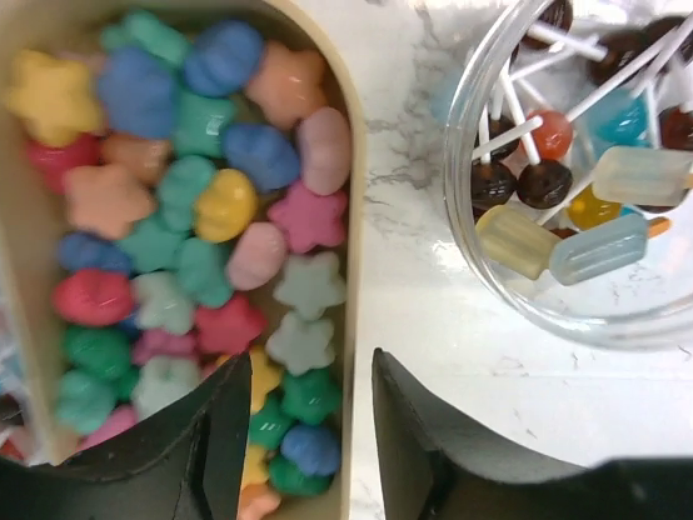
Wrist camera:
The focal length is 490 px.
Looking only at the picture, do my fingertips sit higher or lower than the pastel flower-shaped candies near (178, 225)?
In the picture, the fingertips appear lower than the pastel flower-shaped candies near (178, 225).
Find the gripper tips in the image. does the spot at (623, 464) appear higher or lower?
The spot at (623, 464) is lower in the image.
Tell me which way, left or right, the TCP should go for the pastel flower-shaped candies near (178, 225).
Should be left.
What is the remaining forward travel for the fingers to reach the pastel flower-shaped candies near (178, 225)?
That'd be 1.3 inches.
